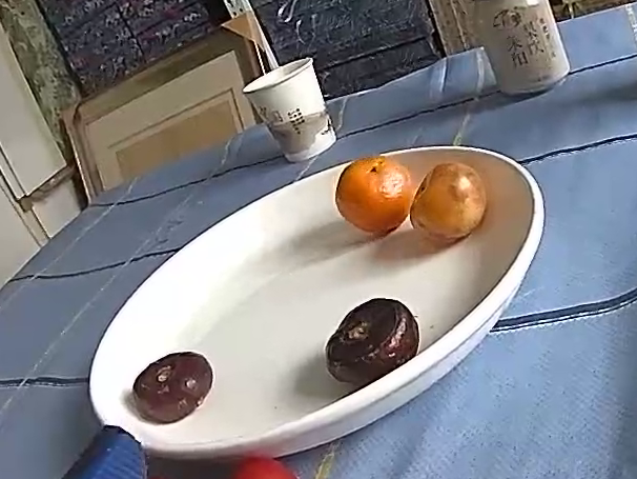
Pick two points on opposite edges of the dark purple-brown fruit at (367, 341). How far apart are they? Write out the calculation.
Real span ≈ 4.1 cm
Endpoints: (328, 365), (413, 315)
Apparent span = sqrt((413 - 328)^2 + (365 - 315)^2) = 99 px
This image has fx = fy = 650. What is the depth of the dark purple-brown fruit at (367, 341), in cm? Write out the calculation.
Depth = focal length * real span / apparent span = 650 * 4.1 / 99 = 26.9 cm
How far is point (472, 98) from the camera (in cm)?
57.9
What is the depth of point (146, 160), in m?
1.56
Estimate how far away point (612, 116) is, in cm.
43.4
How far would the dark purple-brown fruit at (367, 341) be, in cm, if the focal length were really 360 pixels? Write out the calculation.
Depth = focal length * real span / apparent span = 360 * 4.1 / 99 = 14.9 cm
